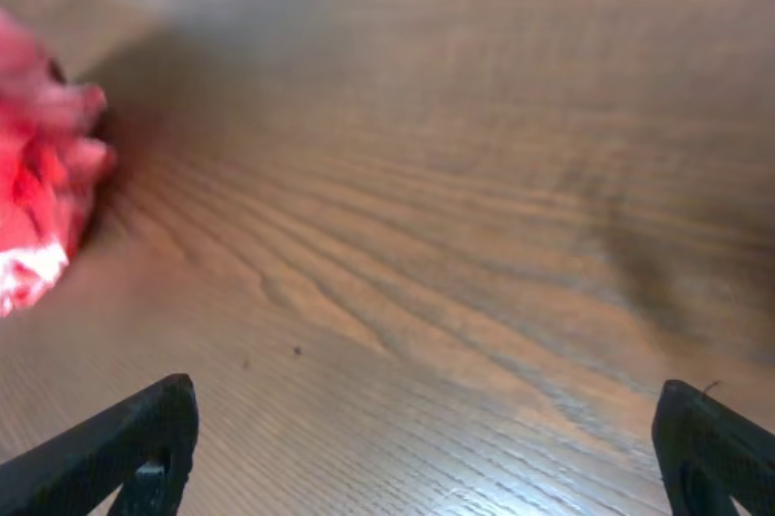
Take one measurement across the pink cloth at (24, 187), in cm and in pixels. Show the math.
Real size ≈ 22.6 cm
Opposite edges: (24, 30), (24, 306)
Apparent size = 306 − 30 = 276 px
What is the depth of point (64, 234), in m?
0.39
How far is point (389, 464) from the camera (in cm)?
21.3
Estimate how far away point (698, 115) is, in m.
0.19
